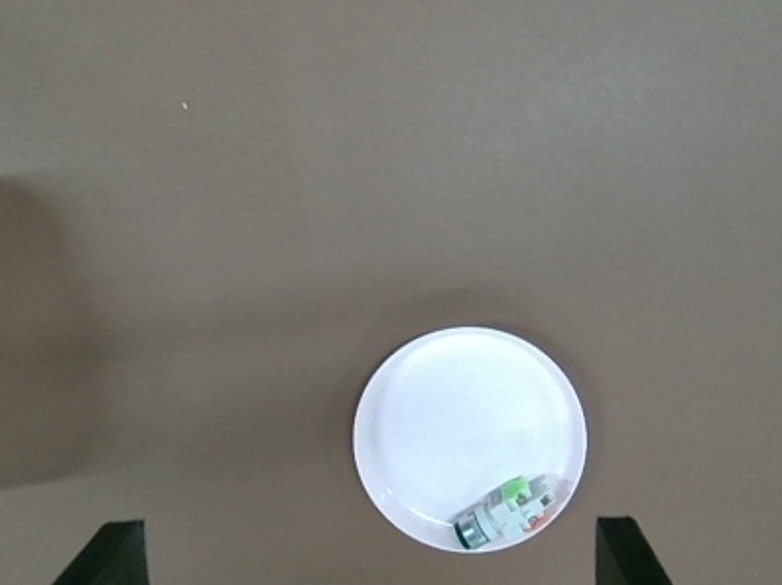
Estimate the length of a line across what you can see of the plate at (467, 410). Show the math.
Actual size ≈ 18.3 cm
Opposite edges: (355, 440), (586, 440)
Size in pixels = 586 - 355 = 231 px
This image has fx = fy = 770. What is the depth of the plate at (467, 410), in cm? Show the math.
Depth = focal length * actual size / size in pixels = 770 * 18.3 / 231 = 61.0 cm
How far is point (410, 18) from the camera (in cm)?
58.9
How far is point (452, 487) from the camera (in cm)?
61.8
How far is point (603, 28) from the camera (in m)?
0.582
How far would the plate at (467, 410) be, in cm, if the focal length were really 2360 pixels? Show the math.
Depth = focal length * actual size / size in pixels = 2360 * 18.3 / 231 = 187.0 cm
